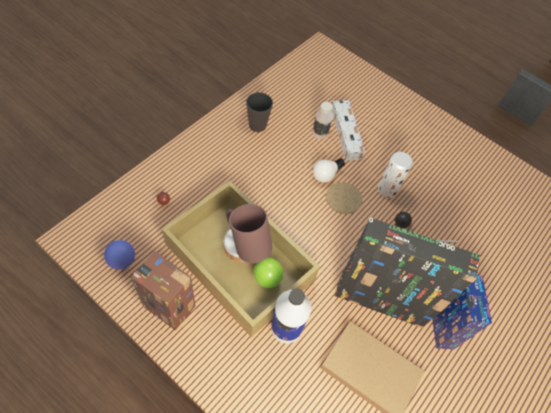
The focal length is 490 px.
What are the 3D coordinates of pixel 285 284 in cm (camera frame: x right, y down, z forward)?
(2.3, 17.8, 112.3)

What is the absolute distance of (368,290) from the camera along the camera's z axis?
40.92 inches

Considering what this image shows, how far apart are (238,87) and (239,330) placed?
166.3 cm

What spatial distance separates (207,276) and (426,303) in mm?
454

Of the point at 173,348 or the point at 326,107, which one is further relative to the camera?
the point at 326,107

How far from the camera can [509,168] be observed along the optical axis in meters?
1.364

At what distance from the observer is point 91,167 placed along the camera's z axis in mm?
2149

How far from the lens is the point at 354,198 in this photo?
4.141ft

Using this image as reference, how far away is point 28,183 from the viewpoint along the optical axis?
207.9 centimetres

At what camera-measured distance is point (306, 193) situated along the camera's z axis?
4.143ft

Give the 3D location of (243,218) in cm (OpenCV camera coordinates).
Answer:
(-7.1, 2.6, 108.2)

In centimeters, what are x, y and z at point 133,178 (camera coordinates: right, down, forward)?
(-36.0, -7.1, 124.1)

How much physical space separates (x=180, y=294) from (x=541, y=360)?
80.2cm

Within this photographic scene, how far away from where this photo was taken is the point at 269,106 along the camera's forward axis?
4.335ft

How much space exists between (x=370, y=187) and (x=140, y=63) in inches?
66.09

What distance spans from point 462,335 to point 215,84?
1.846m

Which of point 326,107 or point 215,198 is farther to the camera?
point 326,107

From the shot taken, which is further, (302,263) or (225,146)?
(225,146)

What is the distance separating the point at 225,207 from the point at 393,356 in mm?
521

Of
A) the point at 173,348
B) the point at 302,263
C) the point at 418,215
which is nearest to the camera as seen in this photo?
the point at 173,348

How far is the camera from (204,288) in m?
1.104

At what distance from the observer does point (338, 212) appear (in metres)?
1.238

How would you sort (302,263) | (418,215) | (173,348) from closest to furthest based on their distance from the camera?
1. (173,348)
2. (302,263)
3. (418,215)
